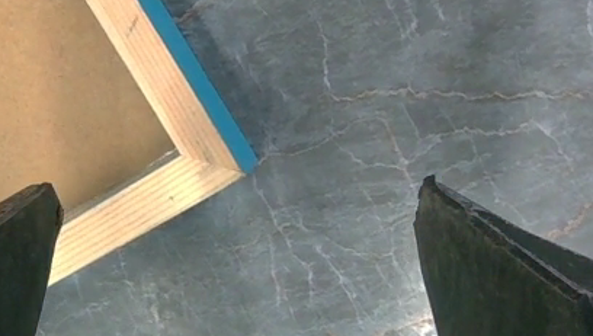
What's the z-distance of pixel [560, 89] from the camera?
Around 192 millimeters

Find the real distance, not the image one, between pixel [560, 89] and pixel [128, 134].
Around 134 millimeters

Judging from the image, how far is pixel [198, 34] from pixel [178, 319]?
Around 102 millimeters

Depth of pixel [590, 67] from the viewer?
Around 189 millimeters

